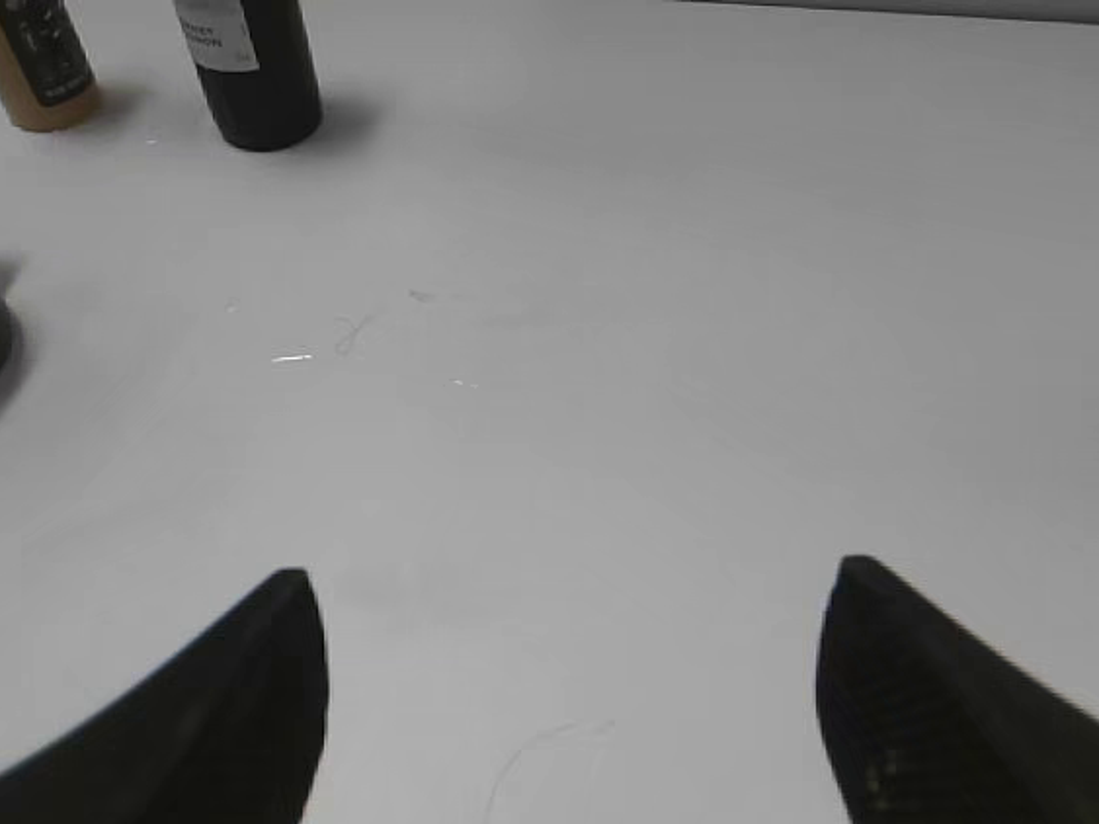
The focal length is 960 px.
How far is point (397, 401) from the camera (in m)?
0.41
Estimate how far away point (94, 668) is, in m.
0.34
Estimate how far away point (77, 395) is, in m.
0.42
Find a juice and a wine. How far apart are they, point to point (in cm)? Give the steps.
Juice: pixel (30, 71), depth ≈ 51.1 cm
Wine: pixel (254, 79), depth ≈ 49.6 cm
Gap in the image plane ≈ 12.5 cm
Depth gap = 51.1 - 49.6 = 1.5 cm
Total distance = sqrt(gap in the image plane^2 + depth gap^2) = sqrt(12.5^2 + 1.5^2) = 12.6 cm
